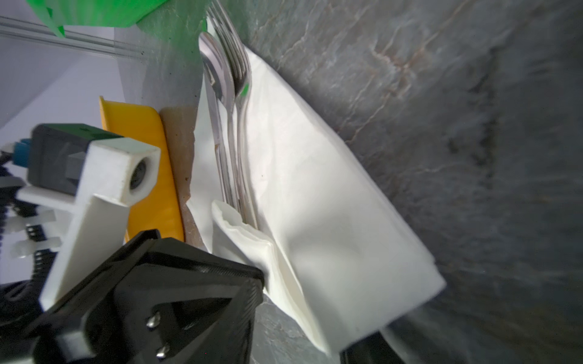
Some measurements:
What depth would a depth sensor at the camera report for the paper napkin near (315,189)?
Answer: 0.099 m.
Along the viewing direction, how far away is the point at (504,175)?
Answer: 0.055 m.
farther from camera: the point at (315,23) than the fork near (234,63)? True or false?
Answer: False.
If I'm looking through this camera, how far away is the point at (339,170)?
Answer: 0.090 m.
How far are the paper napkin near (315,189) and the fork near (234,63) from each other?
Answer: 0.094 m.
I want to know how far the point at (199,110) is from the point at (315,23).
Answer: 0.143 m.
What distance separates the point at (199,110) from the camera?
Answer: 0.194 m.
